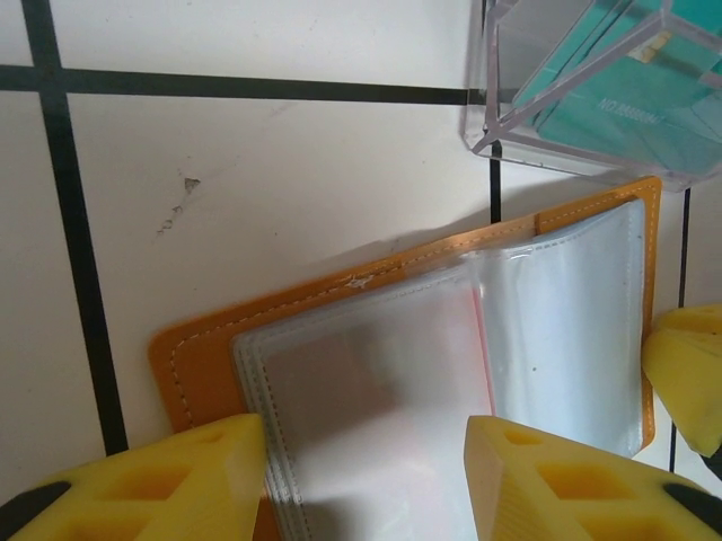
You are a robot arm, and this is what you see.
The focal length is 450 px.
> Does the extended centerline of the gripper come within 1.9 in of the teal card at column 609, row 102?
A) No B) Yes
A
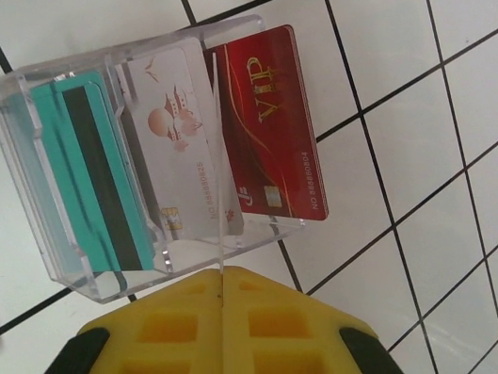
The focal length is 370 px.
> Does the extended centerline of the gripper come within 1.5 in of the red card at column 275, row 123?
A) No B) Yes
B
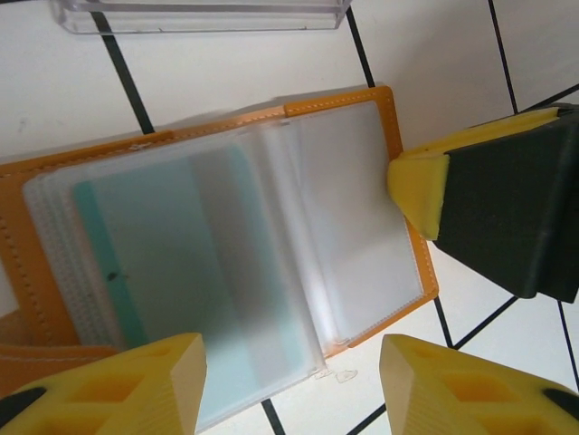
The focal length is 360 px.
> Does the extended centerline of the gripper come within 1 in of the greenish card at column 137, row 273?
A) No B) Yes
A
